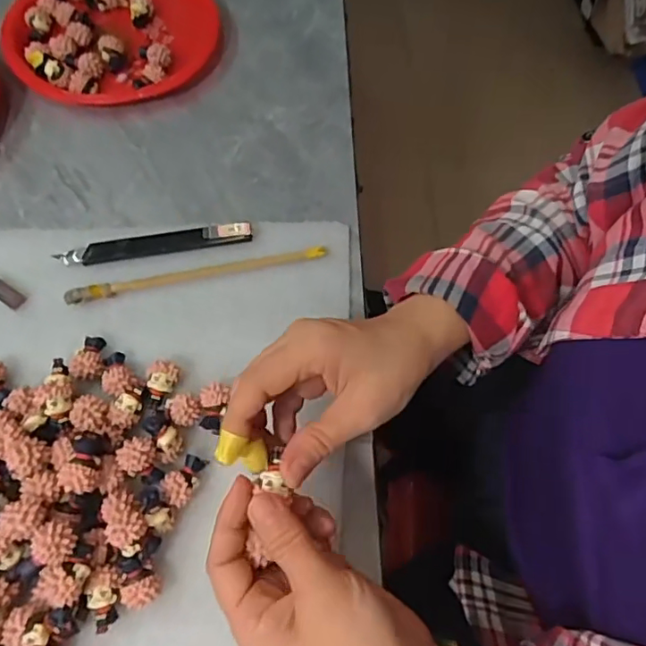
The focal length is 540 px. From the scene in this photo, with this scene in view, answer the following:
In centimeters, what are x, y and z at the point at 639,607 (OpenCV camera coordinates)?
(13.1, 11.7, 22.7)

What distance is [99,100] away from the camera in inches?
18.07

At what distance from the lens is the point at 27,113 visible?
473 millimetres

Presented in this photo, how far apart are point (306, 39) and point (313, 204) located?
19.7 cm

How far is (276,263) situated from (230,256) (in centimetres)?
3.4

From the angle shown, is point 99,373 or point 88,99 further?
point 88,99

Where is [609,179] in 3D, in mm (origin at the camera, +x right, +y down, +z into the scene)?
(168, -85, 309)

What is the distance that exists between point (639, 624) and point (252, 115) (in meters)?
0.432

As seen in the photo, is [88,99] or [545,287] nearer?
[545,287]

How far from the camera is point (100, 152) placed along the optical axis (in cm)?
44.8

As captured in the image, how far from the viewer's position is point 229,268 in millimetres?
394

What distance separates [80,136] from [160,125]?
68mm

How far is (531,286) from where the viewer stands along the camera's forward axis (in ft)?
1.148

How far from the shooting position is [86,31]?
0.487m

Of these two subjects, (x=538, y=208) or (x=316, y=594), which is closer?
(x=316, y=594)

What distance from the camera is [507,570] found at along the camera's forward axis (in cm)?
39.1

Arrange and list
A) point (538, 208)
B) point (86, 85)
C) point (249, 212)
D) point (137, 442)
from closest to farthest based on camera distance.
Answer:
point (137, 442) < point (538, 208) < point (249, 212) < point (86, 85)

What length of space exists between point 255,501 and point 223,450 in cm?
2.8

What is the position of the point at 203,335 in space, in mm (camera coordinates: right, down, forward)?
(-83, 8, 381)

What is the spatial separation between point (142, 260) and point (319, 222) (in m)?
0.134

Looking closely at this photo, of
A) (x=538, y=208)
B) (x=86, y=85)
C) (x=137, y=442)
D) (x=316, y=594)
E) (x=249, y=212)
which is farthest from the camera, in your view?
(x=86, y=85)

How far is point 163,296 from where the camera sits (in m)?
0.386

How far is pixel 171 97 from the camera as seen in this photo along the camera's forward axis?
1.535 ft
